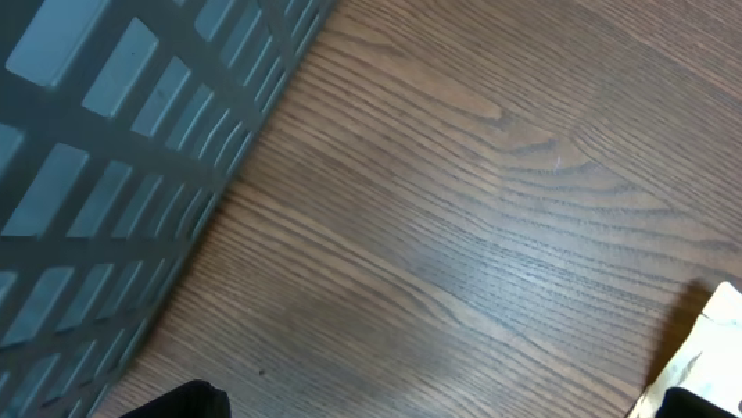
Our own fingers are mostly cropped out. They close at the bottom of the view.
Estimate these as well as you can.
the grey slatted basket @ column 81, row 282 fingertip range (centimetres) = 14.7
